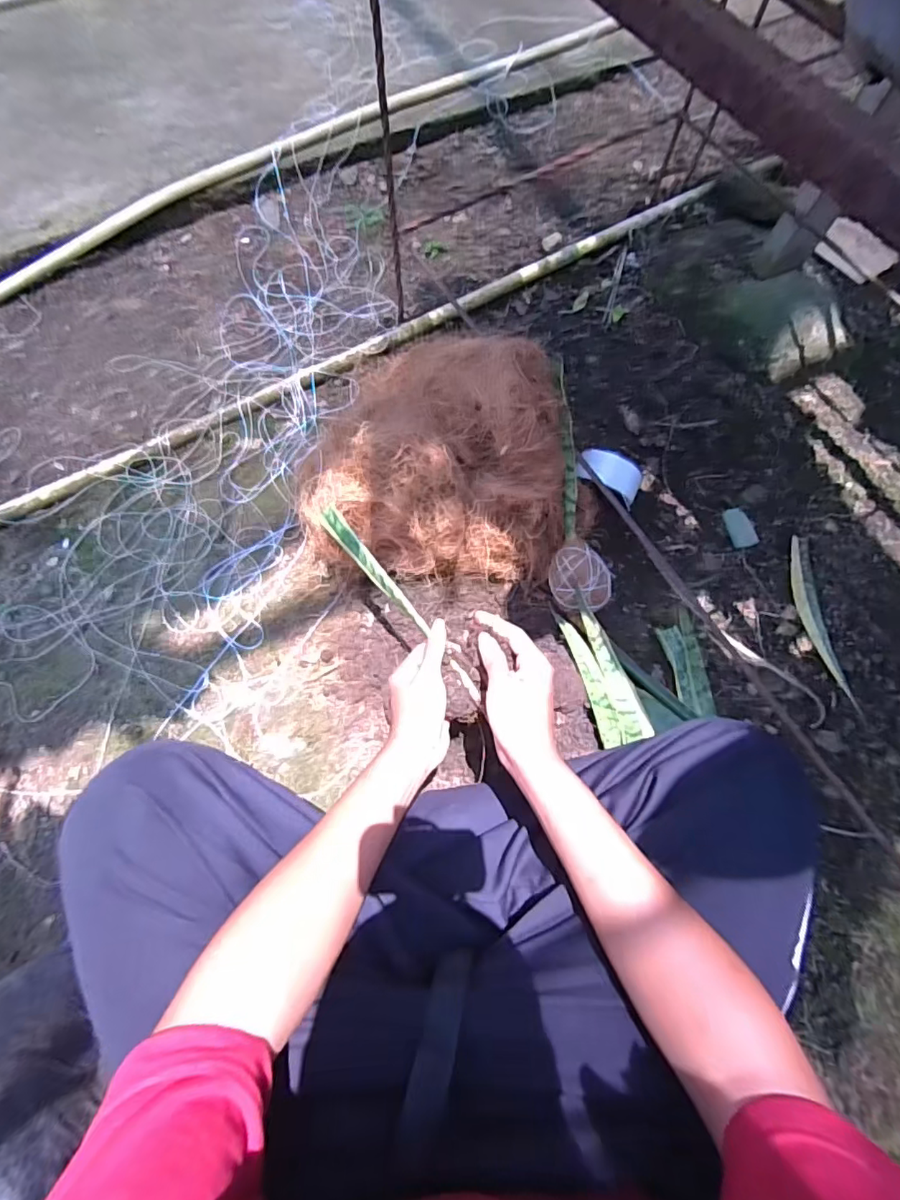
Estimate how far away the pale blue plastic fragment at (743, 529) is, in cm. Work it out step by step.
Edge pixels: (731, 508), (748, 549)
Physical size ≈ 5.9 cm
Apparent size = √((748 − 731)² + (549 − 508)²) = 44 px
Focal length ≈ 540 px
Depth = focal length × physical size / apparent size = 540 × 5.9 / 44 = 72.4 cm
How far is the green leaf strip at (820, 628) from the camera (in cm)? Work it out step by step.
Edge pixels: (797, 537), (855, 711)
Physical size ≈ 23.0 cm
Apparent size = √((855 − 797)² + (711 − 537)²) = 183 px
Depth = focal length × physical size / apparent size = 540 × 23.0 / 183 = 67.9 cm
